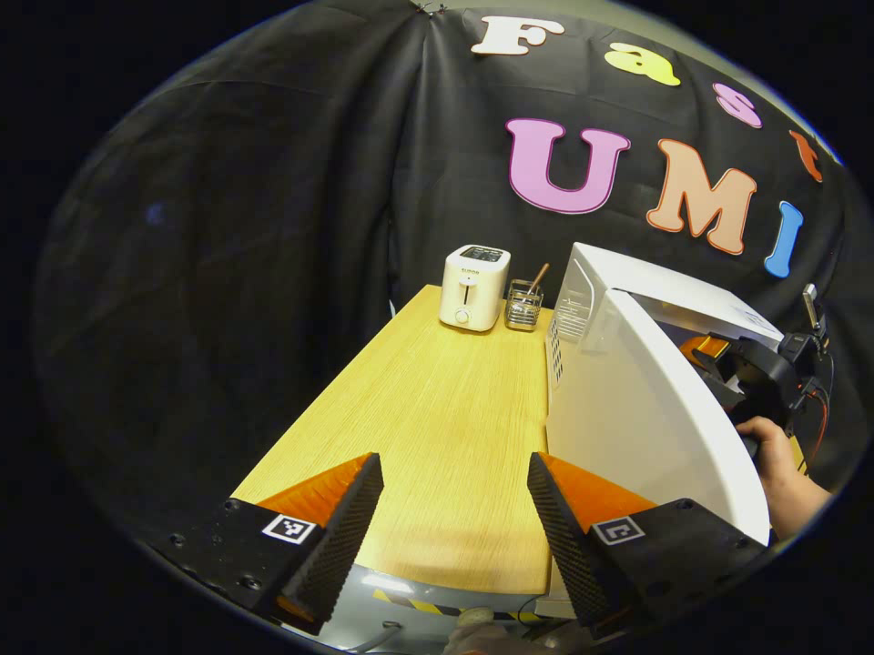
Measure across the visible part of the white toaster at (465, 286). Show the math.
Actual span ~ 12.5 cm
Edge pixels: (442, 282), (503, 293)
Span in the image = sqrt((503 - 442)**2 + (293 - 282)**2) = 62 px
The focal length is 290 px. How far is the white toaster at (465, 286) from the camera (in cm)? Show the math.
Distance = focal length * actual span / span in the image = 290 * 12.5 / 62 = 58.5 cm
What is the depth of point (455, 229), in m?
0.754
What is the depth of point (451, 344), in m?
0.548
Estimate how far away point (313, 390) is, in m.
0.630
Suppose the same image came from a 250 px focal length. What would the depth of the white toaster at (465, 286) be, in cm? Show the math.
Distance = focal length * actual span / span in the image = 250 * 12.5 / 62 = 50.4 cm
